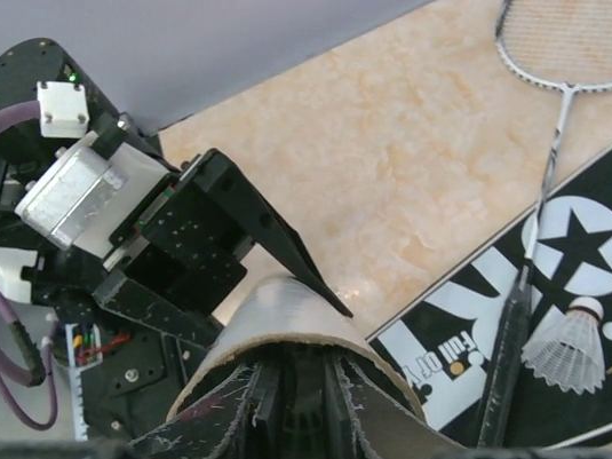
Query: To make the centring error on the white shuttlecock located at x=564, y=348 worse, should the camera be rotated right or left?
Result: left
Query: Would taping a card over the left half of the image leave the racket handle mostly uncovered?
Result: yes
